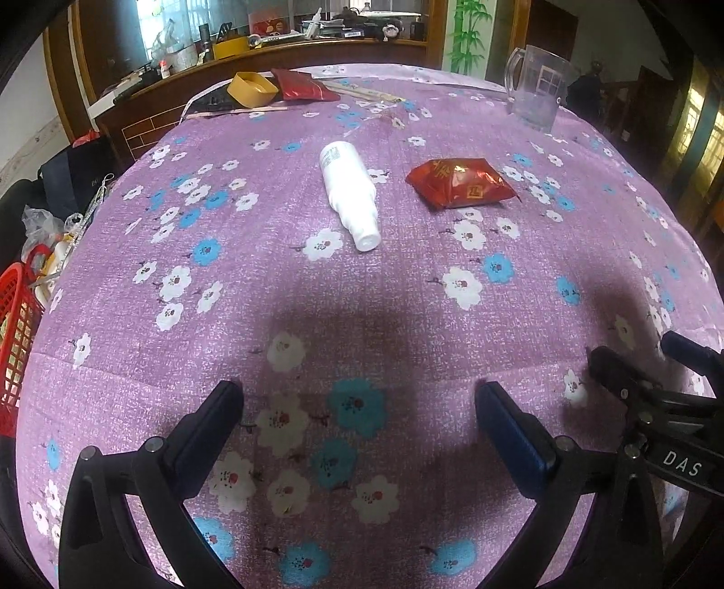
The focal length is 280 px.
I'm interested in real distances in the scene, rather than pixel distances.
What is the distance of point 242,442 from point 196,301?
8.3cm

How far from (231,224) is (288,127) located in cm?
17.4

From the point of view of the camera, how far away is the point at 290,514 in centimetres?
8.4

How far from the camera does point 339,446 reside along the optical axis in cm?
10.1

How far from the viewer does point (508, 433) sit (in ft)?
0.248

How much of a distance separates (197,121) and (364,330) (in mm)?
423

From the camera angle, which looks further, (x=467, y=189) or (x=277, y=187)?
(x=277, y=187)

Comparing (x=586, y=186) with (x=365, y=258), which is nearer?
(x=365, y=258)

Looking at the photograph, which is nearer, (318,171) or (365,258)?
(365,258)

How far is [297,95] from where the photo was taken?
0.303m

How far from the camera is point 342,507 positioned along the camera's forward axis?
87 millimetres

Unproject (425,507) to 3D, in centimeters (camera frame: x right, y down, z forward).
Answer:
(2.6, 8.1, 8.6)

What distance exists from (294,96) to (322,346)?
1.181 ft

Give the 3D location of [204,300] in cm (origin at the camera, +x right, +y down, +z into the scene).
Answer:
(-8.6, -0.1, 13.8)

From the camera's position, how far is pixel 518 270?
151 mm

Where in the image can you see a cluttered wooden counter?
[272, 50]

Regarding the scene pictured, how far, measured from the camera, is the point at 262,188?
0.194 meters

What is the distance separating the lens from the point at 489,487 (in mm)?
88
